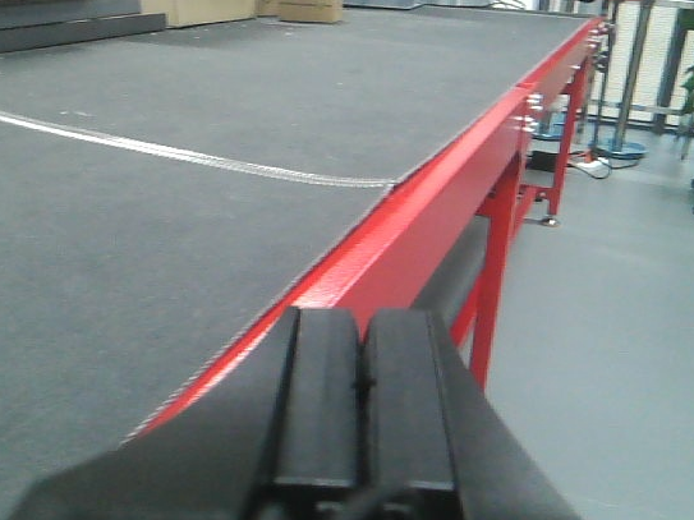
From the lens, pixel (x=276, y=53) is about 135 cm away.
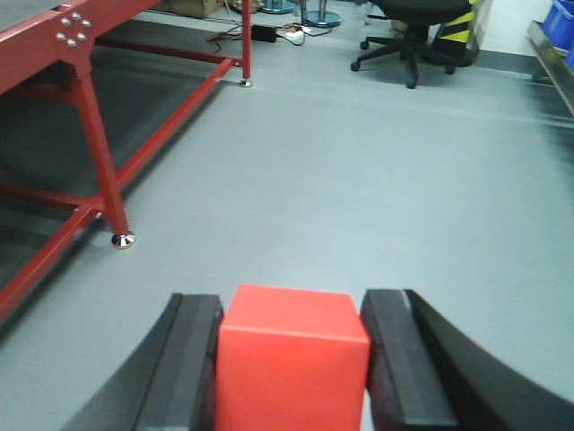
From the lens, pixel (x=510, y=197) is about 187 cm away.
